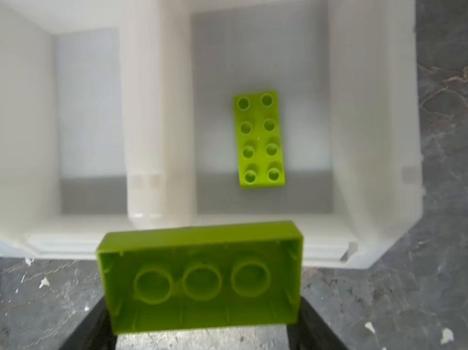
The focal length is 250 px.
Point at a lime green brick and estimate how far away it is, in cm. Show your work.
Pixel: (190, 278)
Edges: (103, 283), (300, 271)
Apparent span = sqrt((300 - 103)^2 + (283 - 271)^2) = 197 px
Physical span ≈ 6.1 cm
Depth = focal length * physical span / apparent span = 250 * 6.1 / 197 = 7.7 cm
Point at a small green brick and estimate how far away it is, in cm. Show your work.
Pixel: (255, 106)
Edges: (235, 142), (281, 137)
Apparent span = sqrt((281 - 235)^2 + (142 - 137)^2) = 46 px
Physical span ≈ 3.1 cm
Depth = focal length * physical span / apparent span = 250 * 3.1 / 46 = 16.8 cm
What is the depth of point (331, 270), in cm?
18.5
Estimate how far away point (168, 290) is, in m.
0.081
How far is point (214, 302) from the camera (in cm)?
8.4
